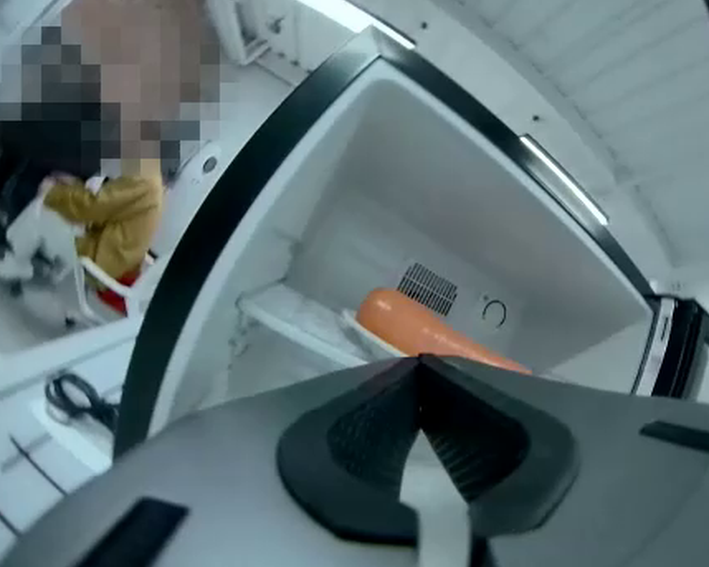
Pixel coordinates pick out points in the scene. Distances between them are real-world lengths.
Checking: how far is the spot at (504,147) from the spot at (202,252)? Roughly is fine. About 7 inches.
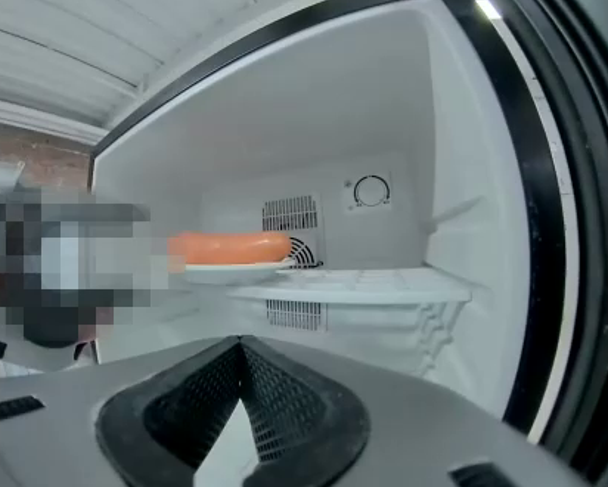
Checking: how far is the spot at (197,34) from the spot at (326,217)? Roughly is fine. About 82 inches.
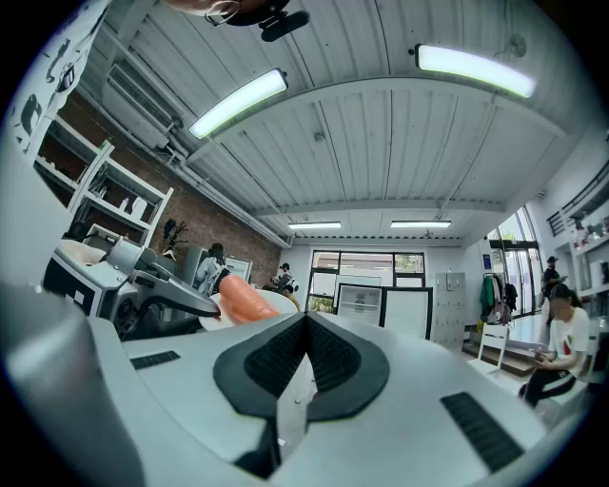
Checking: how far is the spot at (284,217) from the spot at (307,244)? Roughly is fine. About 60 inches.
